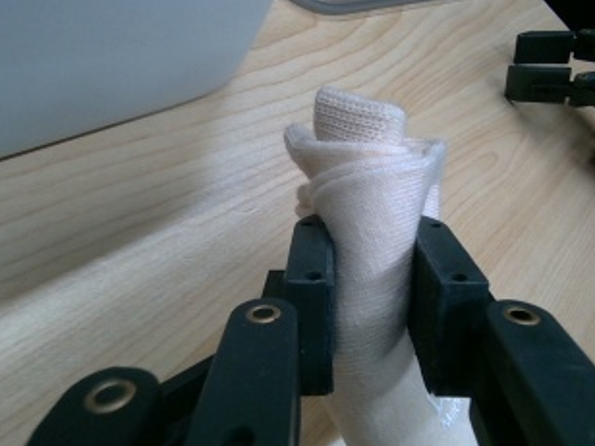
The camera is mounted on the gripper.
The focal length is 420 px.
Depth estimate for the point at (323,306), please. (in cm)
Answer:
7.6 cm
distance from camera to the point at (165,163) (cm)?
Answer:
15.8 cm
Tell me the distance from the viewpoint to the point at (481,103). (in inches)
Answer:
10.8 in
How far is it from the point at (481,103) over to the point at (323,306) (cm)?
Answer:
25.2 cm
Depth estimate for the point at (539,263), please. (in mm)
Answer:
227 mm
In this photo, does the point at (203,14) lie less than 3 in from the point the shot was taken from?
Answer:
No
